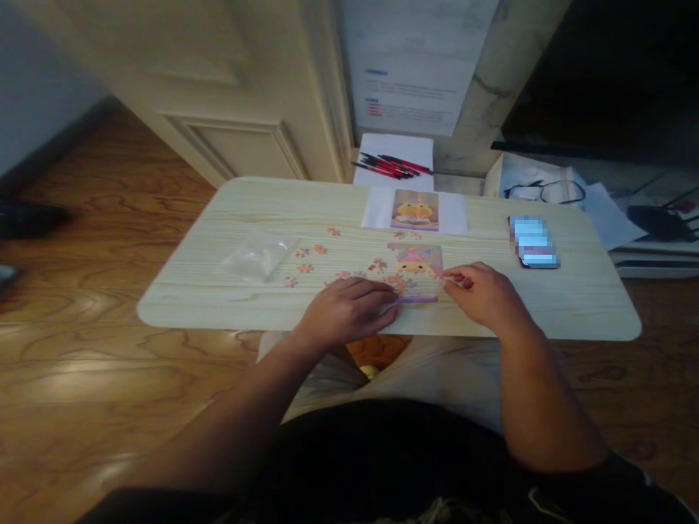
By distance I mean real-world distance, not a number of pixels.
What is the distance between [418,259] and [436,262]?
34mm

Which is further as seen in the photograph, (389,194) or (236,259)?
(389,194)

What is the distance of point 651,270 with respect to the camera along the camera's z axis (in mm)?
746

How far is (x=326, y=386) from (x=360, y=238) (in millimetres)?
364

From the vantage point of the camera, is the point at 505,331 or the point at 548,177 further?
the point at 548,177

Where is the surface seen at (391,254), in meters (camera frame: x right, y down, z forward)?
(0.074, -0.019, 0.411)

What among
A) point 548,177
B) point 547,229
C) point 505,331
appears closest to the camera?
point 505,331

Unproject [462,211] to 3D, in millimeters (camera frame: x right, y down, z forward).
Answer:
(235, -145, 446)

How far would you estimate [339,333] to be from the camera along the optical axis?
29.2 centimetres

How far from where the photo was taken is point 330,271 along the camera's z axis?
1.336ft

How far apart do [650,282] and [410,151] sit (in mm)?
1597

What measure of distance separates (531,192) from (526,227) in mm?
368

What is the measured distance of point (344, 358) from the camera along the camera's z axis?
502 millimetres

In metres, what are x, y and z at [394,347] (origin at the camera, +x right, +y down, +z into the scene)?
(0.182, 0.471, 0.934)

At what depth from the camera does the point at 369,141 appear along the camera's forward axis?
26.51 inches

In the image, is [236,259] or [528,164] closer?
[236,259]

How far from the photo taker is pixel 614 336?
0.903 ft

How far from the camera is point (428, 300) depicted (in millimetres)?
357

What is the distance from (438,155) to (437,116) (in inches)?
5.69

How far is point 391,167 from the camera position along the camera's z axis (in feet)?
2.027

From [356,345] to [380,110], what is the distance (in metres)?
1.114

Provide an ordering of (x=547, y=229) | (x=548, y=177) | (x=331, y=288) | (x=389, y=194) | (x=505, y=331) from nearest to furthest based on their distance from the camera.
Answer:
(x=505, y=331)
(x=331, y=288)
(x=547, y=229)
(x=389, y=194)
(x=548, y=177)

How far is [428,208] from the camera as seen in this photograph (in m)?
0.457
